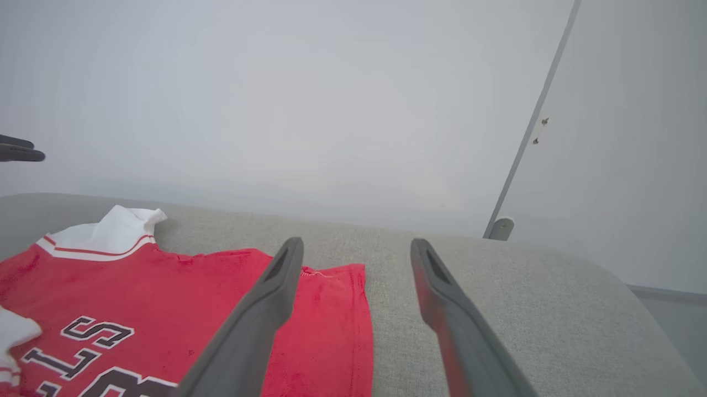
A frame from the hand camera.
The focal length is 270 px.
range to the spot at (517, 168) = 53.1cm
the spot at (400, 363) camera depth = 23.3cm
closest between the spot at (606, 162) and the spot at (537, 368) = the spot at (537, 368)
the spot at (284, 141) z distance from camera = 51.5cm
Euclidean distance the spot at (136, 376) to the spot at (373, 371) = 19.5cm
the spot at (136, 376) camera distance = 21.4cm
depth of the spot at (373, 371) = 22.6cm
